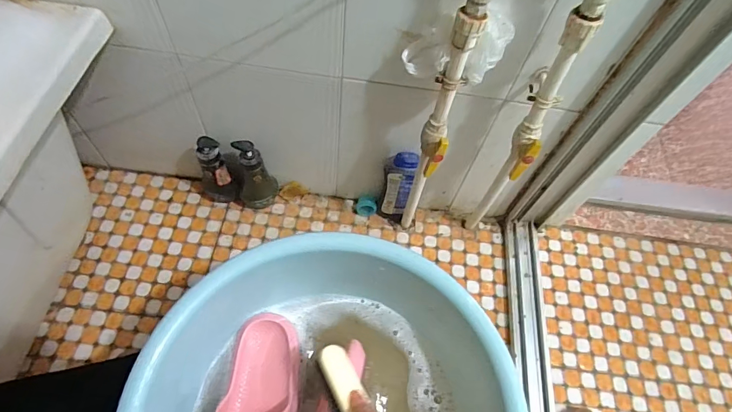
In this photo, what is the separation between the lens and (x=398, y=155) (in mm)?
753

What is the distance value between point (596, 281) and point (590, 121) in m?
0.405

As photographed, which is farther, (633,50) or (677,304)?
(677,304)

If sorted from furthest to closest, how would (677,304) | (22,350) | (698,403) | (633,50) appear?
(677,304) → (698,403) → (22,350) → (633,50)

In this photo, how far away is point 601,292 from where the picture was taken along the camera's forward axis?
2.821ft

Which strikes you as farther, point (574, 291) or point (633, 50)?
point (574, 291)

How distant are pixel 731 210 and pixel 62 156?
1354 mm

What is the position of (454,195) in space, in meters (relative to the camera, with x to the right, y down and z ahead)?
(0.183, -0.022, 0.867)

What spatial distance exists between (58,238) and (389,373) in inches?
22.76

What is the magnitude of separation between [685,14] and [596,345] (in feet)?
1.947

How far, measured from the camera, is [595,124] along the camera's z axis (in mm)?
624

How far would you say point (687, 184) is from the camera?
0.996 m

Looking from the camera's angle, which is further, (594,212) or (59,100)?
(594,212)

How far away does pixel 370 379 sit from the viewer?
59.8cm

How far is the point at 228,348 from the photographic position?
1.972 feet

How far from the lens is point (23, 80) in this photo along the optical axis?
1.520ft

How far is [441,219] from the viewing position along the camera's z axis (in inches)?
35.98

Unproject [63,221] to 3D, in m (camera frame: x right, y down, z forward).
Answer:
(-0.499, 0.025, 0.693)

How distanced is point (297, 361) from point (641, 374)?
648 millimetres

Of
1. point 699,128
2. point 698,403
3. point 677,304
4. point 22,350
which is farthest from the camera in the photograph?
point 699,128

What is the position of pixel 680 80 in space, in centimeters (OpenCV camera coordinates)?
(39.8, -15.9, 53.2)

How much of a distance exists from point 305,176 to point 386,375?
44.3 cm

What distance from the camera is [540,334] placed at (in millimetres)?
785
